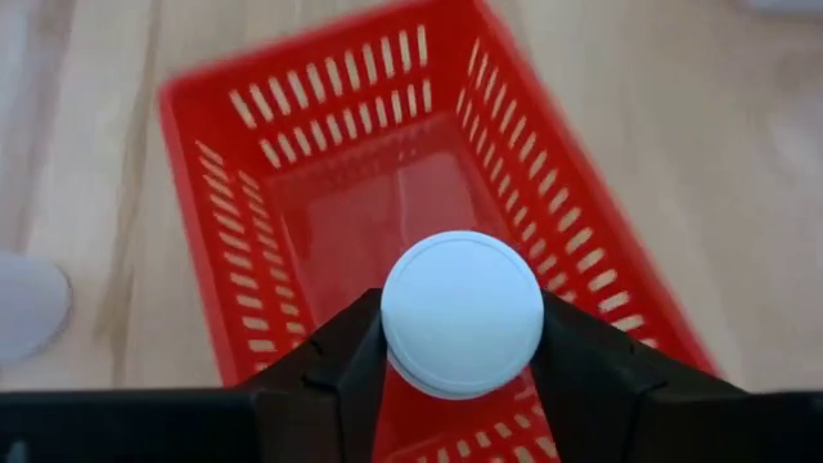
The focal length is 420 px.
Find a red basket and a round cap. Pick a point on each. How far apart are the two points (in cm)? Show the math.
Red basket: at (369, 136), depth ≈ 18.1 cm
Round cap: at (461, 304), depth ≈ 8.9 cm
Gap in the image plane ≈ 6.4 cm
Depth gap = 18.1 − 8.9 = 9.2 cm
Total distance = √(gap in the image plane² + depth gap²) = √(6.4² + 9.2²) = 11.2 cm
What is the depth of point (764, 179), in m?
0.18
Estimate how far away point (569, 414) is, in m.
0.08
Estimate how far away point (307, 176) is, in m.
0.18
